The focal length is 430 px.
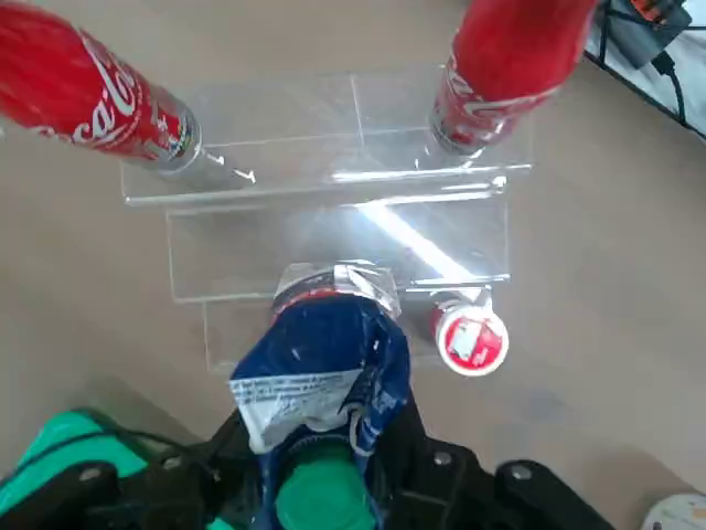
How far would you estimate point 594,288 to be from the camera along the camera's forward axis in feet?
1.43

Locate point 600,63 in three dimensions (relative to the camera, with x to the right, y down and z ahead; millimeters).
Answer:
(245, -207, 425)

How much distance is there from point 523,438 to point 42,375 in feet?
1.76

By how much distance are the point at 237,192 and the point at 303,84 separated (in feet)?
0.28

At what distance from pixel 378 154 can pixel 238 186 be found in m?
0.10

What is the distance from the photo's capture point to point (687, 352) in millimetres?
436

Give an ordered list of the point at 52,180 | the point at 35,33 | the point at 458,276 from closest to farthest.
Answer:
the point at 35,33
the point at 458,276
the point at 52,180

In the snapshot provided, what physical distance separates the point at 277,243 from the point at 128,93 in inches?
9.89

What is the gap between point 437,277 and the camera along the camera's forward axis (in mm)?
364

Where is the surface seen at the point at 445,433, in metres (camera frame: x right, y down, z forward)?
(0.095, 0.176, 0.456)

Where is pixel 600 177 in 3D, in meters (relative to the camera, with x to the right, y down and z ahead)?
(0.247, -0.094, 0.429)

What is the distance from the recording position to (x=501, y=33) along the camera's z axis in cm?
15.4

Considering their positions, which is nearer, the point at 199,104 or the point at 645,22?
the point at 199,104

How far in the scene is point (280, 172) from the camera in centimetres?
29.5

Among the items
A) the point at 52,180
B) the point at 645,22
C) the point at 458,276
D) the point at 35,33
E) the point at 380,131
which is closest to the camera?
the point at 35,33

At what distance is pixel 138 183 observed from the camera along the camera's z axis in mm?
302

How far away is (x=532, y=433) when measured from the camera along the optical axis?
1.479 ft

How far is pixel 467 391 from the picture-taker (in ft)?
1.48

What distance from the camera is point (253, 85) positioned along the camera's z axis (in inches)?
11.51

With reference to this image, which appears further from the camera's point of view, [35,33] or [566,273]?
[566,273]

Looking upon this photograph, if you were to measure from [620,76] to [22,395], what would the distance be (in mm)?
728

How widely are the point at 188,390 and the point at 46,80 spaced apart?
370 mm

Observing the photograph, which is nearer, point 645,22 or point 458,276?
point 458,276
